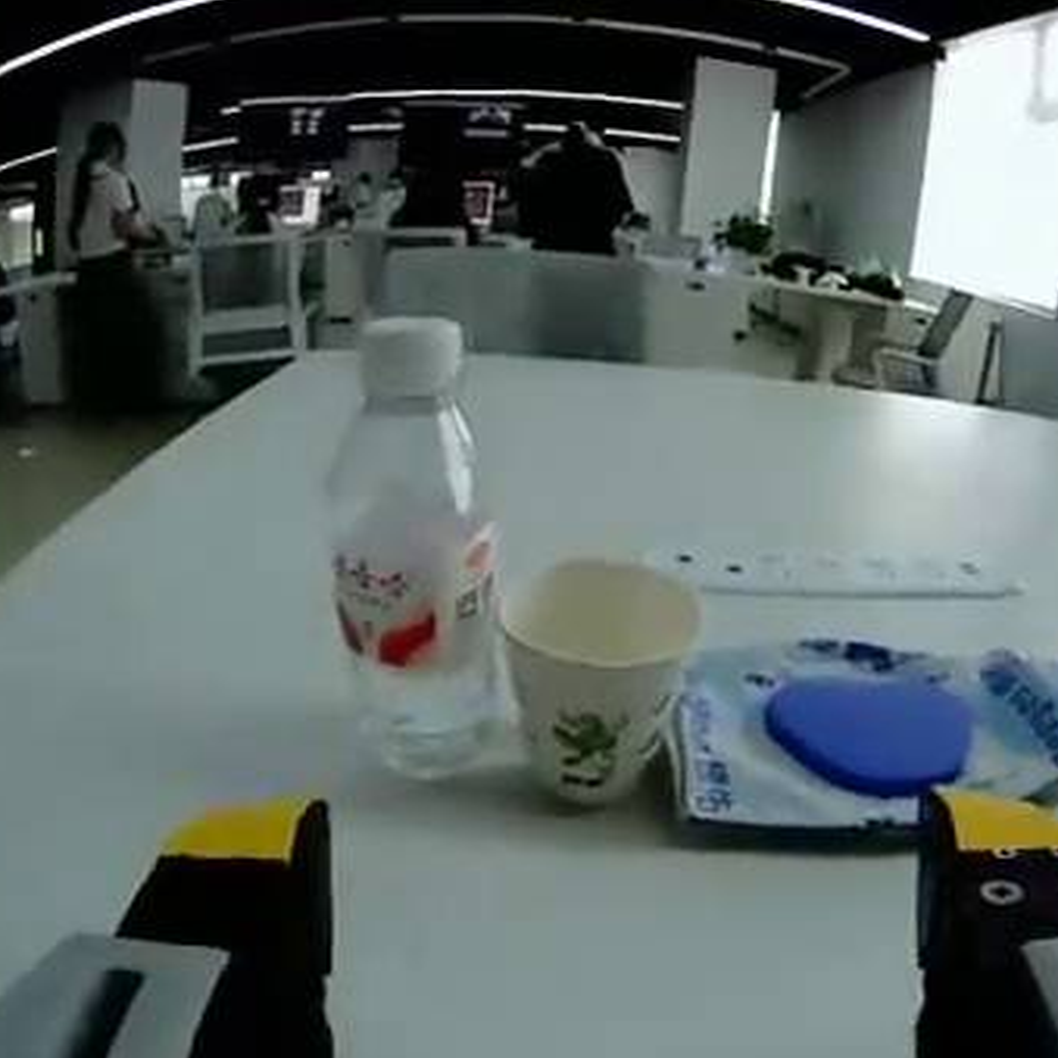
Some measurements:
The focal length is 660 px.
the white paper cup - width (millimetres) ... 56
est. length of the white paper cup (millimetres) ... 95
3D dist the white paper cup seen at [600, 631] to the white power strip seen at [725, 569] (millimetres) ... 191
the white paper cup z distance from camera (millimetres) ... 252
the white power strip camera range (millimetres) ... 427
